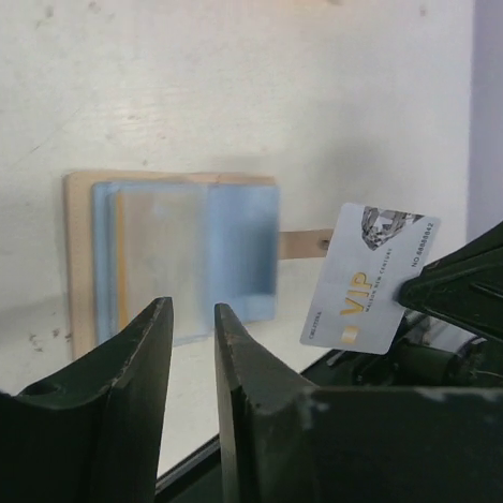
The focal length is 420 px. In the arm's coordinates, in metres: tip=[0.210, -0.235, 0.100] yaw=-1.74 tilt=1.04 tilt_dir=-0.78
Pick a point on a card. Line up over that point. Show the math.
Card: at (378, 251)
Spot straight below the gripper: (74, 282)
Error right in the picture ≈ 0.122 m
Error up in the picture ≈ 0.016 m
Picture right, in the arm's axes = (cos(yaw), sin(yaw)) = (cos(-1.74), sin(-1.74)) = (-0.168, -0.986)
Picture up, in the arm's axes = (-sin(yaw), cos(yaw)) = (0.986, -0.168)
Move = error right × picture right + error up × picture up = 0.122 × (-0.168, -0.986) + 0.016 × (0.986, -0.168) = (-0.005, -0.123) m
Target = tip + move = (0.210, -0.235) + (-0.005, -0.123) = (0.205, -0.358) m
Length of the move = √((-0.005)² + (-0.123)²) = 0.123 m
Lined up before moving (within 0.02 m)? 0.123 ≥ 0.02, so no
